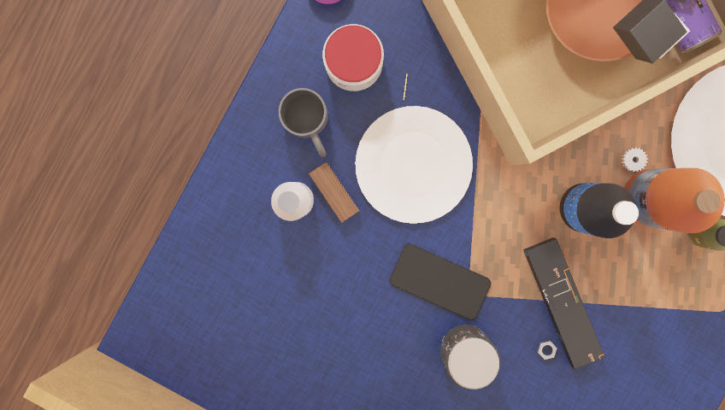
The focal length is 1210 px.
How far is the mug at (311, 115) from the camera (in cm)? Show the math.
Real span ≈ 6.8 cm
Edges: (296, 136), (323, 101)
Apparent span = √((323 - 296)² + (136 - 101)²) = 44 px
Depth = focal length × real span / apparent span = 1210 × 6.8 / 44 = 187.0 cm
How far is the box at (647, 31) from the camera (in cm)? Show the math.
Real span ≈ 8.0 cm
Edges: (628, 49), (671, 9)
Apparent span = √((671 - 628)² + (49 - 9)²) = 59 px
Depth = focal length × real span / apparent span = 1210 × 8.0 / 59 = 164.1 cm
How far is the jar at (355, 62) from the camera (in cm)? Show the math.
Real span ≈ 9.5 cm
Edges: (343, 25), (364, 88)
Apparent span = √((364 - 343)² + (88 - 25)²) = 66 px
Depth = focal length × real span / apparent span = 1210 × 9.5 / 66 = 174.2 cm
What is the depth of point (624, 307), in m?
1.855
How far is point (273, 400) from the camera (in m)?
1.859
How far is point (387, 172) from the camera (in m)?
1.848
